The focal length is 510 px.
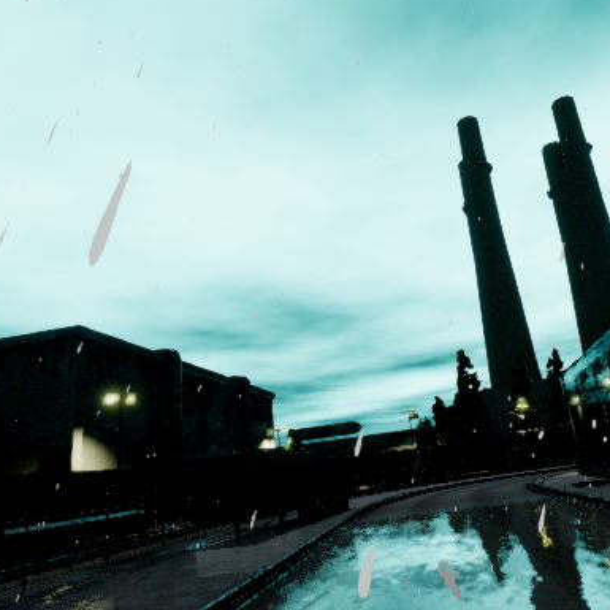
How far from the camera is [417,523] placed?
21845mm

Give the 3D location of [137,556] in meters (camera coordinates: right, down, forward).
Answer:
(-7.45, 11.72, 24.55)

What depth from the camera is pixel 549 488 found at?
89.4 feet

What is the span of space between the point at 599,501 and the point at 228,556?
14.5 meters

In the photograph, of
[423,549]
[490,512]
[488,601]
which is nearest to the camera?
[488,601]

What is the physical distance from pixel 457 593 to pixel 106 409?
133 feet

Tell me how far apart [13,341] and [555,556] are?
4304cm

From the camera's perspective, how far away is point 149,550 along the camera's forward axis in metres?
25.2

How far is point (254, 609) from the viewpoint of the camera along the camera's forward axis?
10706mm

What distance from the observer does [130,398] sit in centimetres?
4068

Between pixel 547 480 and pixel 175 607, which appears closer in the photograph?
pixel 175 607

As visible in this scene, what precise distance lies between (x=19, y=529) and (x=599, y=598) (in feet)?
83.6

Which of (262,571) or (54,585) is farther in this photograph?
(54,585)

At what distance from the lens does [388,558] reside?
14202 mm

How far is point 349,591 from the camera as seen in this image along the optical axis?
10.9m

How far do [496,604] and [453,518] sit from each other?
14632mm

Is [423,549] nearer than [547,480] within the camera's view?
Yes

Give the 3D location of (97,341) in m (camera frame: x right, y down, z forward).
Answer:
(-16.21, 3.18, 44.22)

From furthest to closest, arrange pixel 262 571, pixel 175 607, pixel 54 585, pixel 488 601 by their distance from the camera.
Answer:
pixel 54 585 > pixel 262 571 > pixel 175 607 > pixel 488 601

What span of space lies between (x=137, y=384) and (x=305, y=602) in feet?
136

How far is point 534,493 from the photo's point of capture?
28684mm

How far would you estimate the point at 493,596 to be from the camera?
863cm

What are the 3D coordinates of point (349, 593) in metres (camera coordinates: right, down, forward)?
(1.03, 6.27, 10.73)
